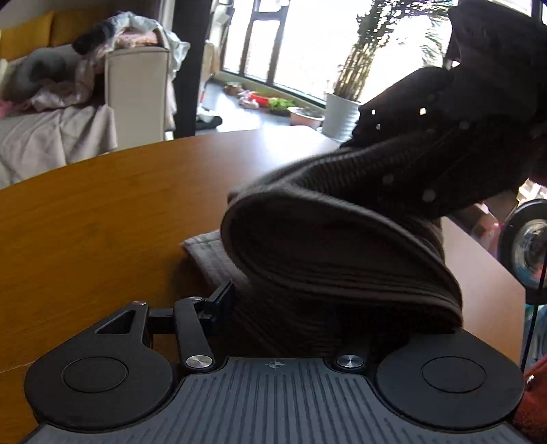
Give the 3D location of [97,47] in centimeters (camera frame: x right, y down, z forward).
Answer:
(-63.6, -63.9, 57.5)

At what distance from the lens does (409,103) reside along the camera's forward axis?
0.15 meters

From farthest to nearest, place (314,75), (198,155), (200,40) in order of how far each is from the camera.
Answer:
(314,75) → (200,40) → (198,155)

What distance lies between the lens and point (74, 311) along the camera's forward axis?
13.1cm

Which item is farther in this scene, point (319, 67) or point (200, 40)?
point (319, 67)

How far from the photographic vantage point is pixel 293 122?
7.555 feet

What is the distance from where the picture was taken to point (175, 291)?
0.17 meters

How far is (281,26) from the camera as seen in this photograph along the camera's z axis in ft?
7.88

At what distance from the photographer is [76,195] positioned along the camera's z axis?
8.62 inches

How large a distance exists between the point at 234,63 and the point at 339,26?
201.9 centimetres

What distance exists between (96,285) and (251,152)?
280 mm

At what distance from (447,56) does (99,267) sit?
2.26 m

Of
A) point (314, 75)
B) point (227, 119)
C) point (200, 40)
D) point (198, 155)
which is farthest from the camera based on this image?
point (314, 75)

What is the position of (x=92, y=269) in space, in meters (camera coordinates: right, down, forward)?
(-0.144, 0.035, 0.161)

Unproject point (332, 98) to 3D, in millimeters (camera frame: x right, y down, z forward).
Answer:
(461, -1019, 1838)

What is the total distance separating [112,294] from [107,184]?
15.5 centimetres

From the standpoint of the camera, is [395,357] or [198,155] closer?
[395,357]

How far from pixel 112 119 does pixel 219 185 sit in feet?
2.51

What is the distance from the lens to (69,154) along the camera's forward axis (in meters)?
0.67

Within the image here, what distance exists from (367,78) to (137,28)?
5.772ft

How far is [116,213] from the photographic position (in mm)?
214

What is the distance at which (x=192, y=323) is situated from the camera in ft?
0.26

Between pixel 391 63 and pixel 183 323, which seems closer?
pixel 183 323
